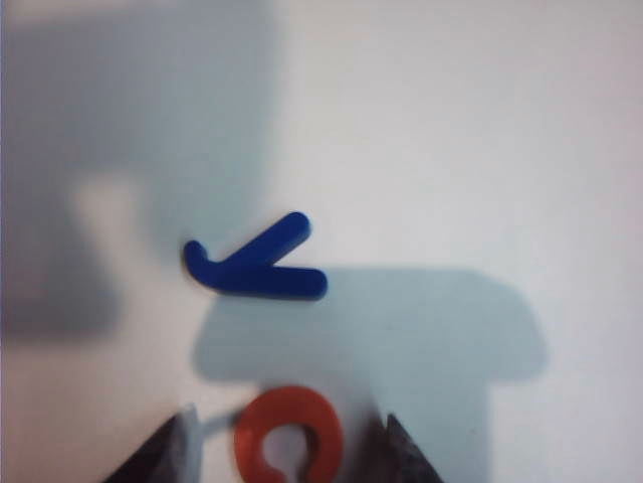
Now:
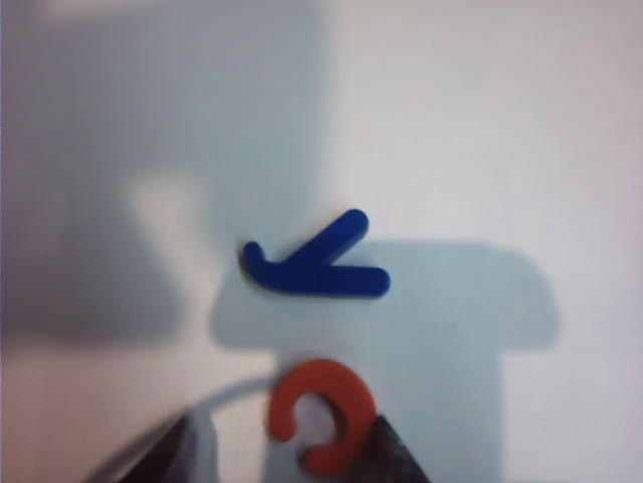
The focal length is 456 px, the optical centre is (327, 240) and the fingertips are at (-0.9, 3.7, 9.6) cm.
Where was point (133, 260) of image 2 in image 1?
[73, 257]
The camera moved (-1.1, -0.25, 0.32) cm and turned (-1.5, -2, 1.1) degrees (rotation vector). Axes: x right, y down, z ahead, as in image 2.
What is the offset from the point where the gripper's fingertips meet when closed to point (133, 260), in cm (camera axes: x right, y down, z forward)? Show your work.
Match in image 1: (73, 257)
Lens distortion: small
Corrected for the turn = (73, 257) rotated by (1.5, 2, -1.1) degrees = (94, 249)
Disparity in x = 94 − 133 = -39 px
Pixels from centre = 94 − 327 = -233 px
Depth = (focal length × move right − pixels from centre × move ahead) ÷ disparity = (456 × (-1.1) − (-233) × 0.32) ÷ (-39) = (-501.6 − (-74.56)) ÷ (-39) = -427.04 ÷ (-39) = 10.9 cm
Right of the camera = (x − centre x) × depth ÷ focal length = (133 − 327) × 10.9 ÷ 456 = -4.6 cm
Down from the camera = (y − centre y) × depth ÷ focal length = (260 − 240) × 10.9 ÷ 456 = 0.5 cm
From the fingertips = (right, down, depth) − fingertips = (-4.6, 0.5, 10.9) − (-0.9, 3.7, 9.6) = (-3.7, -3.2, 1.3) cm
Between the fingers? no
